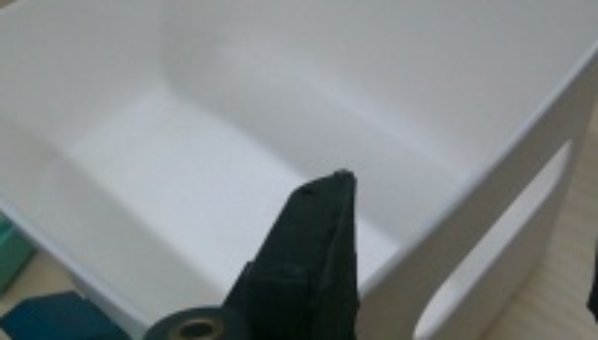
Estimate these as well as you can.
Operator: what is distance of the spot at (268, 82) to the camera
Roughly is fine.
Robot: It's roughly 39 centimetres from the lens.
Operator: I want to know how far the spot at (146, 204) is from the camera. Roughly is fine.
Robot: Maybe 35 centimetres.
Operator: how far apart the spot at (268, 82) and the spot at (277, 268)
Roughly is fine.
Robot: 32 centimetres or so.
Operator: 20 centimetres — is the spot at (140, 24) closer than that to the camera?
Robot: nope
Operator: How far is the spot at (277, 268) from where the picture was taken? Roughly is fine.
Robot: Roughly 7 centimetres.
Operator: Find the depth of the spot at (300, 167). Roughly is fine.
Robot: 34 centimetres.
